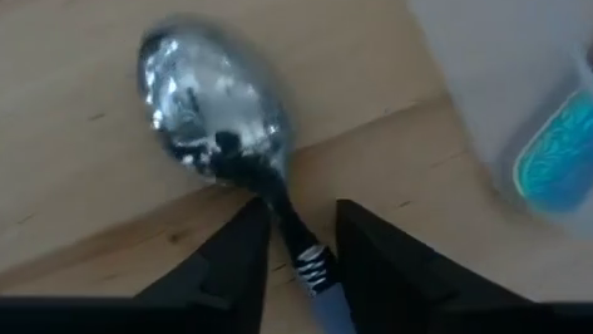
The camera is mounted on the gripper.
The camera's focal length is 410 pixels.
Q: In this photo, does the silver spoon at (x=209, y=109) lie less than 40 millimeters from the point the shot was taken from? (yes/no)
A: No.
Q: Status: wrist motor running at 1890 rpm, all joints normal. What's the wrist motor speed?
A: 1890 rpm
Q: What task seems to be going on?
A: The gripper seems to be picking up or putting down a spoon.
Q: how far apart the silver spoon at (x=209, y=109) and point (x=147, y=178)
Use a full sentence.
A: The 3D distance between the silver spoon at (x=209, y=109) and point (x=147, y=178) comes to 29 millimeters.
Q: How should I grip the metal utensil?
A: Across its handle, from both sides
Q: I need to know if point (x=147, y=178) is closer than 50 millimeters to the camera. (yes/no)
A: No.
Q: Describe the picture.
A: A shiny silver spoon lies on a wooden surface by two dark gripper fingers, with a pale object and a shiny teal-blue shape at the right.
